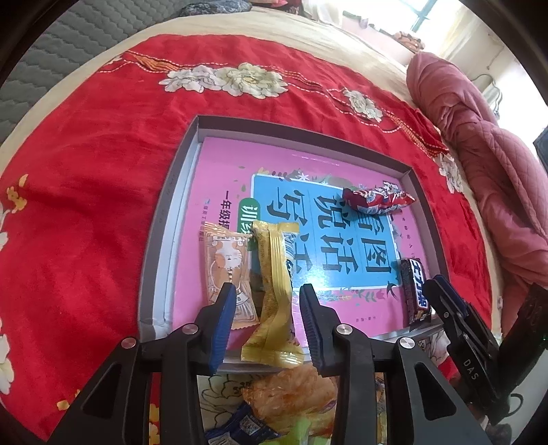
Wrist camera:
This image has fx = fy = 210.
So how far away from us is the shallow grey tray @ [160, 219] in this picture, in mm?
143mm.

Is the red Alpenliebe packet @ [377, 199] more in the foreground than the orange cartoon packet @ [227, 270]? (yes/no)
No.

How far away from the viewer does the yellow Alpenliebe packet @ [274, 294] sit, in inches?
5.4in.

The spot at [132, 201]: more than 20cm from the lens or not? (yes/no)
No.

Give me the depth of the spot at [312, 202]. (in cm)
21.0cm.

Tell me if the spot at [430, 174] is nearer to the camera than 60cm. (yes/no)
Yes.

